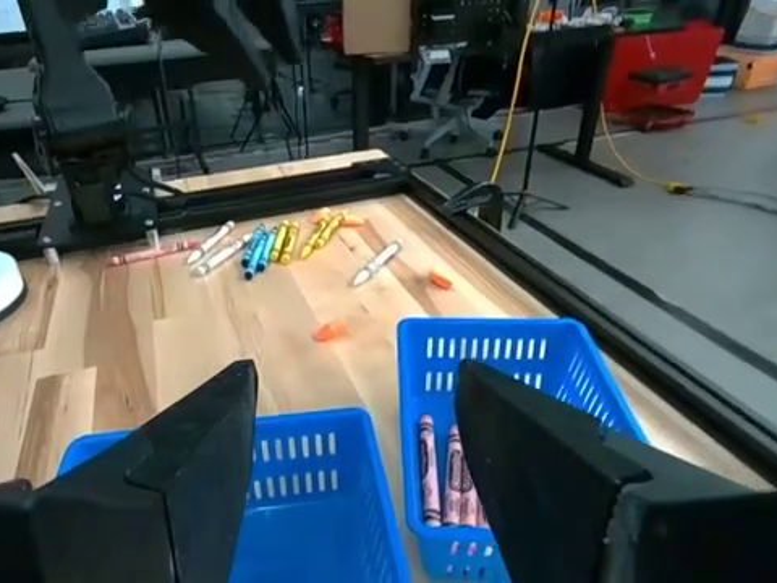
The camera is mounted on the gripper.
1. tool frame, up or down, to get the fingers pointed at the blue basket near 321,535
down
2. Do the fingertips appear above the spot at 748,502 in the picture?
yes
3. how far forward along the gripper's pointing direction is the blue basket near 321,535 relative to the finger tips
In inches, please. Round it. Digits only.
5
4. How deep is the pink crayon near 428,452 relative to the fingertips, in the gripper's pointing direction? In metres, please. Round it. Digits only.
0.15
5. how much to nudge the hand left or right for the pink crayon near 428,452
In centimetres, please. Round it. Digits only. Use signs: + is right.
5
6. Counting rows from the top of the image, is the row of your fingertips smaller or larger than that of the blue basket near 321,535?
smaller
